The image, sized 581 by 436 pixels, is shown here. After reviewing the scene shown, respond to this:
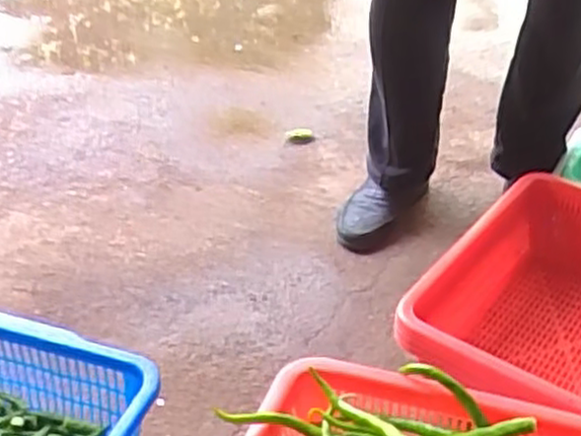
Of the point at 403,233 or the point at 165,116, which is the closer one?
the point at 403,233

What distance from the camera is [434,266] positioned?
1.023m

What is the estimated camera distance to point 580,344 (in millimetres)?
1075

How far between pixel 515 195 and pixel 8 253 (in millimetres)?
843

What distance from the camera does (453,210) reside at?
1.424m

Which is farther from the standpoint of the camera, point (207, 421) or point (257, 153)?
point (257, 153)

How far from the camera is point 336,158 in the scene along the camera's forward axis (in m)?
1.562

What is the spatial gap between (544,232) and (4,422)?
32.32 inches

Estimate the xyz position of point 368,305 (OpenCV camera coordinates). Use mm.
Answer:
(127, 142, 1230)

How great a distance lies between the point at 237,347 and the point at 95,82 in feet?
3.161

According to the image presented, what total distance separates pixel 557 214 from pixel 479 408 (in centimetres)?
58.3

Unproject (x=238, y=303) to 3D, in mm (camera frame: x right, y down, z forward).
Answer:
(-83, 137, 1226)

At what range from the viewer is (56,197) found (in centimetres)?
148.1

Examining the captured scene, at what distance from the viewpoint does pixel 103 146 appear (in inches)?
64.29

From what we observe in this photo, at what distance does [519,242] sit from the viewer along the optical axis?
119.3 centimetres

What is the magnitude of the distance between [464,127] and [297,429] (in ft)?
3.762

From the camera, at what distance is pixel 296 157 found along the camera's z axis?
1.596m

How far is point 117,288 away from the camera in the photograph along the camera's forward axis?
1251 mm

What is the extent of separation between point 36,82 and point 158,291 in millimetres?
814

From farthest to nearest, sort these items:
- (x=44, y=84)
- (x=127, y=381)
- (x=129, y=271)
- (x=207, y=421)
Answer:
(x=44, y=84), (x=129, y=271), (x=207, y=421), (x=127, y=381)

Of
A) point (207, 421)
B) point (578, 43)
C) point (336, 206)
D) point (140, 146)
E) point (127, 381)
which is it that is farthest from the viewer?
point (140, 146)

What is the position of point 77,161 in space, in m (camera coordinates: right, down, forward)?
(-0.422, -0.112, 1.568)

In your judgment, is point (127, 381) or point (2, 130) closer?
point (127, 381)
